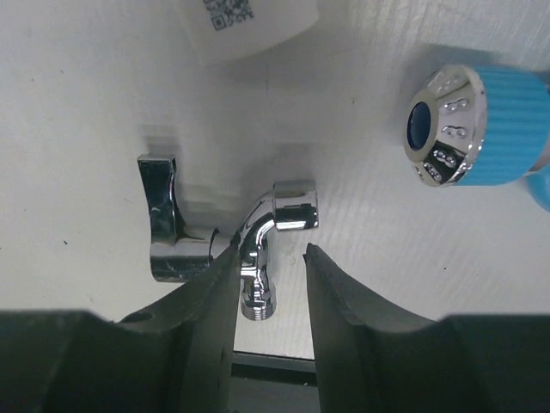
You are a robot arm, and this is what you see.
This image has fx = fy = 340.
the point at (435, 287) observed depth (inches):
7.4
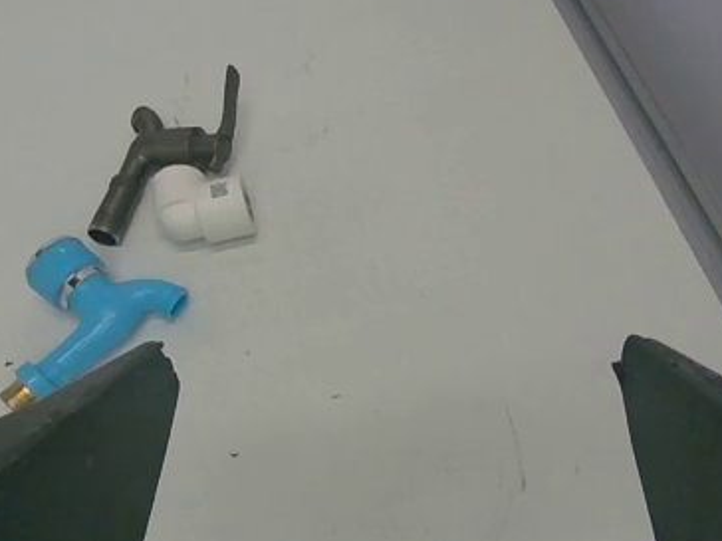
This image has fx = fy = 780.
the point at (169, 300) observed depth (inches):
17.4
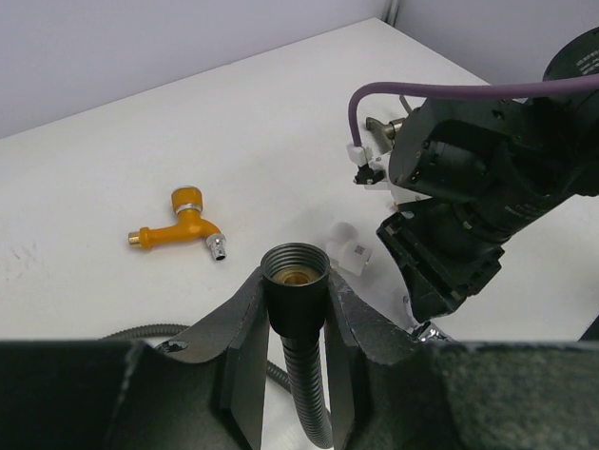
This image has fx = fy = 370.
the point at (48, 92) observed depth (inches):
21.8
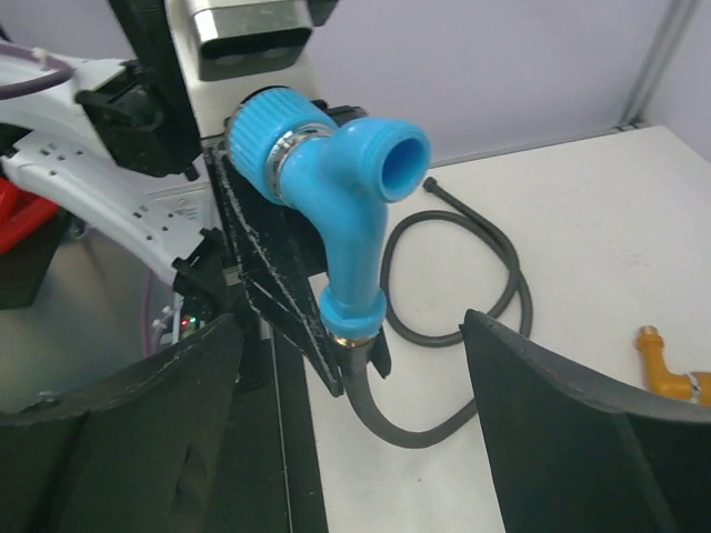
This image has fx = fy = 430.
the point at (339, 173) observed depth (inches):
4.7
